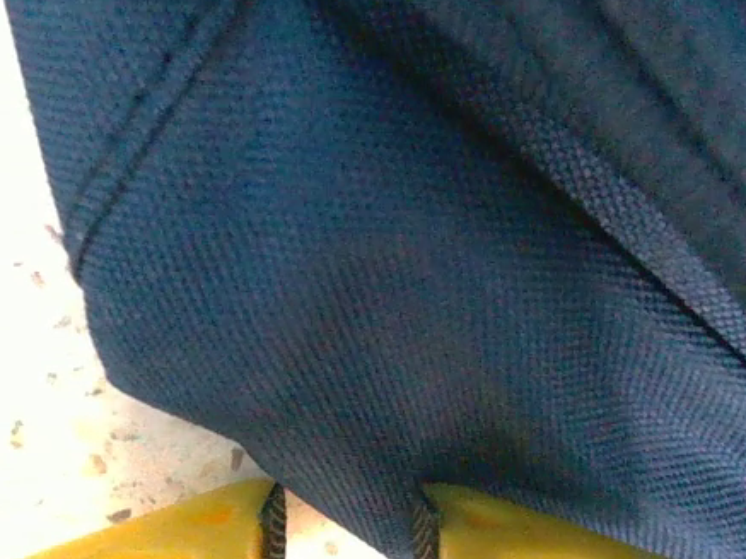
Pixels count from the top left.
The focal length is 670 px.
* **the backpack at column 475, row 204 side relative to gripper (left/right):** right
* **the backpack at column 475, row 204 z-depth (m):** 0.081
* **wrist image vertical delta from the gripper's centerline to the backpack at column 475, row 204 (m):** up: 0.043
